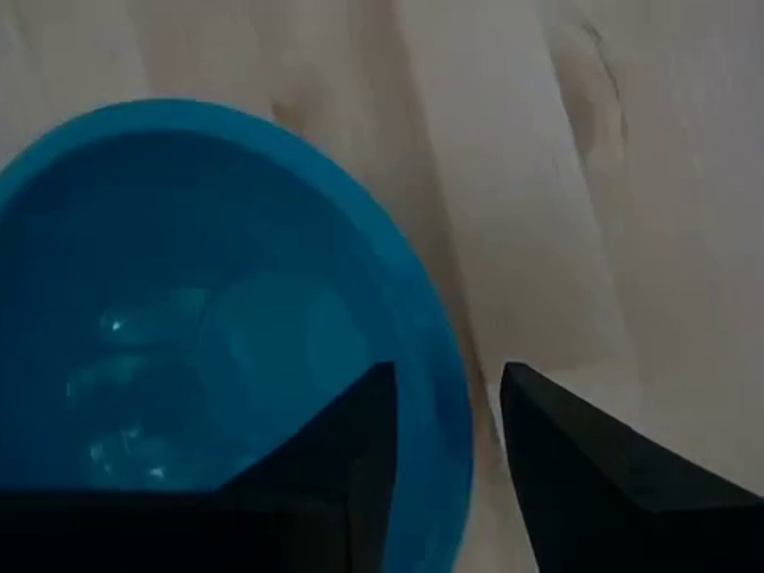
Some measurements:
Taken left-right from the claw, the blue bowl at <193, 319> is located 8 cm left.
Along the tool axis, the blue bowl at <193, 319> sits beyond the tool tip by 7 cm.
